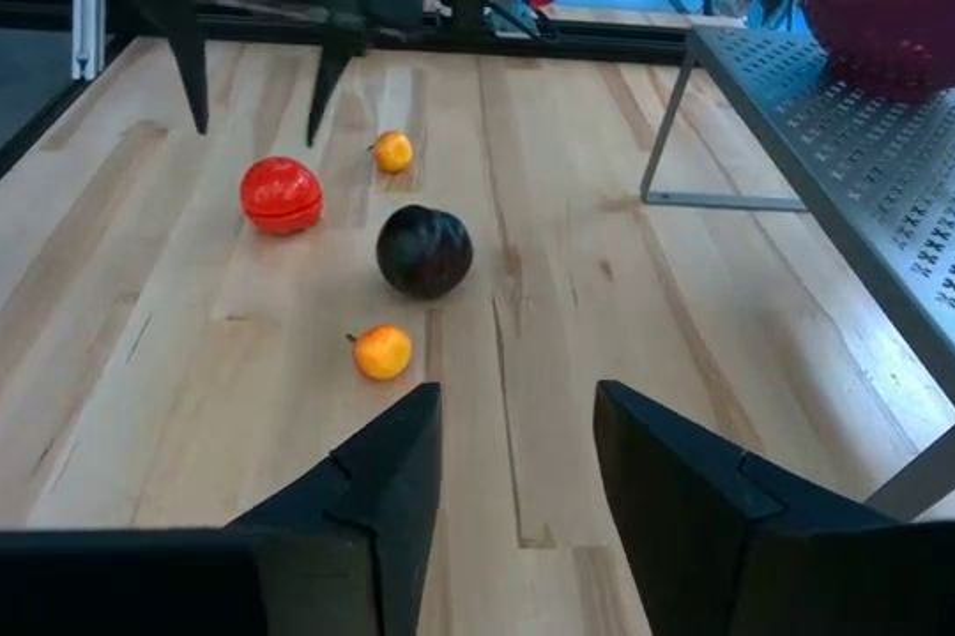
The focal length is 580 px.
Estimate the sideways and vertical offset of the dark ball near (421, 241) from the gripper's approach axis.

Left by 4.2 cm, then down by 2.1 cm.

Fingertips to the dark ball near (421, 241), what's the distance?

About 24.5 cm.

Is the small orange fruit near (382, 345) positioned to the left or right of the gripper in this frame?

Left.

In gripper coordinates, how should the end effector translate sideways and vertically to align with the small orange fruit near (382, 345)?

Left by 6.1 cm, then down by 6.9 cm.

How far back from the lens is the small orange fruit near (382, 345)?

About 31.5 cm.

